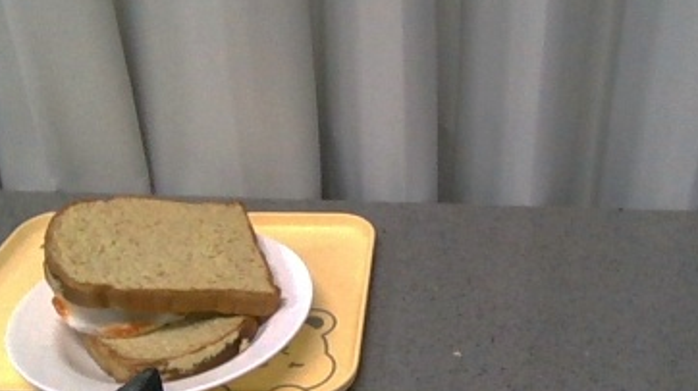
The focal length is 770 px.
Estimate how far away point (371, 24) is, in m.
0.649
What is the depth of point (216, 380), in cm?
46.8
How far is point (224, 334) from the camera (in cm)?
49.1
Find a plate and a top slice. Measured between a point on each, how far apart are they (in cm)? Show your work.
Plate: at (47, 353), depth ≈ 49.4 cm
Top slice: at (141, 255), depth ≈ 49.6 cm
Offset across the image ≈ 8.8 cm
Depth offset = 49.6 − 49.4 = 0.2 cm
Total distance = √(offset across the image² + depth offset²) = √(8.8² + 0.2²) = 8.8 cm
